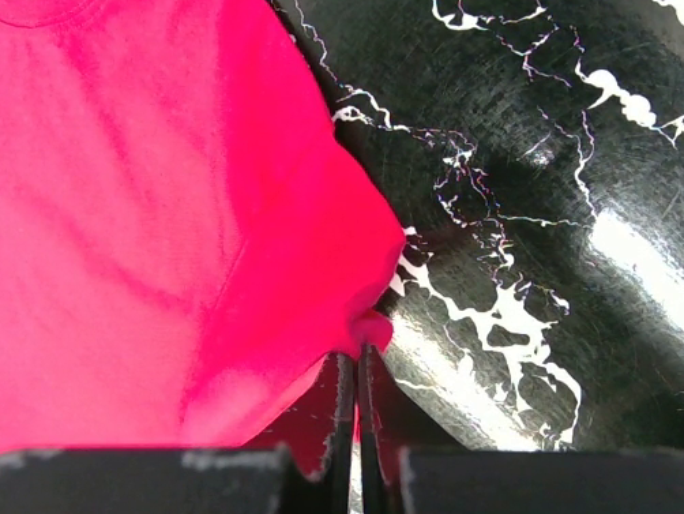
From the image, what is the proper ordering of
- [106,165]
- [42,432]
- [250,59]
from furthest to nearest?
[42,432] > [106,165] > [250,59]

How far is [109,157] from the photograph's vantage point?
0.282 metres

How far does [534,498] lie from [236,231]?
0.780ft

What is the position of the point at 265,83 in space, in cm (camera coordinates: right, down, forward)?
(-3.4, -7.6, 24.0)

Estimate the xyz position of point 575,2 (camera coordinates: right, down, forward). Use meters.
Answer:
(0.084, -0.092, 0.193)

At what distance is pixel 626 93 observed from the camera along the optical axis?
0.192 metres

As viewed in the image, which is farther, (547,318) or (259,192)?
(259,192)

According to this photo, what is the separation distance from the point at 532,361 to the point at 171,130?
198 mm

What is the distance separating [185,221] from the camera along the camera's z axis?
27.0cm

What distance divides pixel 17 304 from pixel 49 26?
165mm

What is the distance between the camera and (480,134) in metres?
0.214

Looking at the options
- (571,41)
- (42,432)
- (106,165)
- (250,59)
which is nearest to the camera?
(571,41)

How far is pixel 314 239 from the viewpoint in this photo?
0.243 meters

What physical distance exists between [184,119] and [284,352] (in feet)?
0.392

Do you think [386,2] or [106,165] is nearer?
[386,2]

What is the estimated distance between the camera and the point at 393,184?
0.232 m

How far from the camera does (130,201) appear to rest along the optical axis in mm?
282

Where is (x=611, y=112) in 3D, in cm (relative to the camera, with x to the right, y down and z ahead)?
(9.9, -5.3, 19.5)

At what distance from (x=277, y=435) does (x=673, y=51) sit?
0.622ft

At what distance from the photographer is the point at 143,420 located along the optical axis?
0.311m

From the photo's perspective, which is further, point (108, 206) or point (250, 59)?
point (108, 206)

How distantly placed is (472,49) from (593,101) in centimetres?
5.0

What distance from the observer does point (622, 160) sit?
0.646ft
